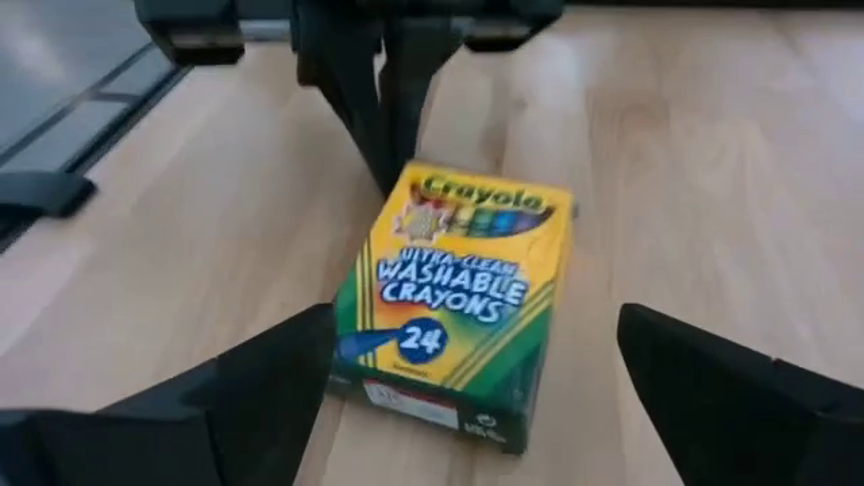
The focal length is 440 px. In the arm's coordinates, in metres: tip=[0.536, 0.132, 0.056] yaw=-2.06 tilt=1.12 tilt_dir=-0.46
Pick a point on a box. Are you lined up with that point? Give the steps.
Box: at (454, 304)
Spot straight below the gripper: (476, 371)
Gap right in the image ≈ -0.006 m
Gap up in the image ≈ 0.024 m
Image right, in the arm's axes = (cos(yaw), sin(yaw)) = (cos(-2.06), sin(-2.06)) = (-0.470, -0.883)
Image up, in the arm's axes = (-sin(yaw), cos(yaw)) = (0.883, -0.470)
Move = gap right × image right + gap up × image up = -0.006 × (-0.470, -0.883) + 0.024 × (0.883, -0.470) = (0.024, -0.006) m
New position = tip + move = (0.536, 0.132) + (0.024, -0.006) = (0.560, 0.126) m
Length of the move = √(0.024² + (-0.006)²) = 0.025 m
Lined up (within 0.02 m)? 0.025 ≥ 0.02, so no
